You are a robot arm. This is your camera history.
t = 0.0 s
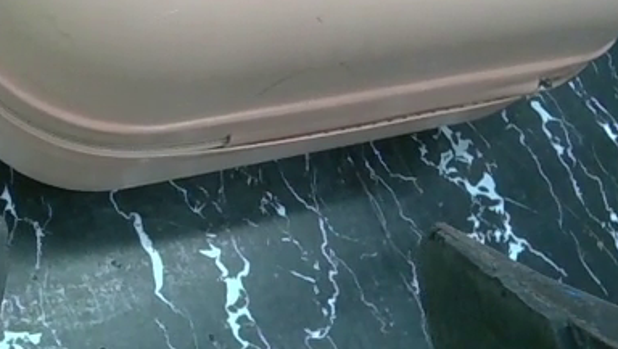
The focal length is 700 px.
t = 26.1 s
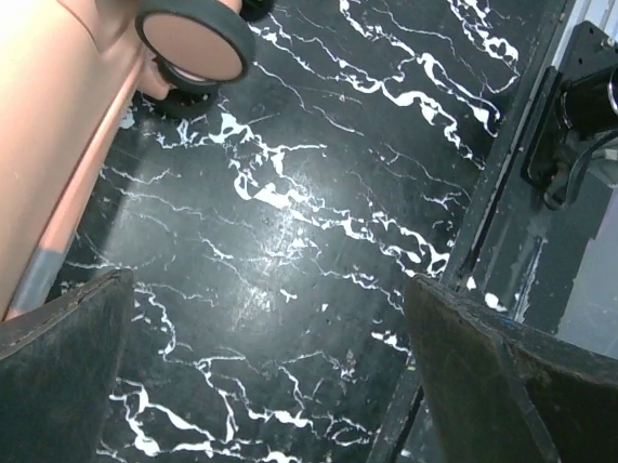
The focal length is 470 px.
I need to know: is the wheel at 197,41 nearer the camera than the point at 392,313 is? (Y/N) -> Y
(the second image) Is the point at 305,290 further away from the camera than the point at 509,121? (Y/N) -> N
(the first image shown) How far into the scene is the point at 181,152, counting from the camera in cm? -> 31.5
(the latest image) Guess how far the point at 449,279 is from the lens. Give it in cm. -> 45.8
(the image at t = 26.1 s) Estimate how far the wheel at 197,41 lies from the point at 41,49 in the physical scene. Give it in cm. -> 6.9
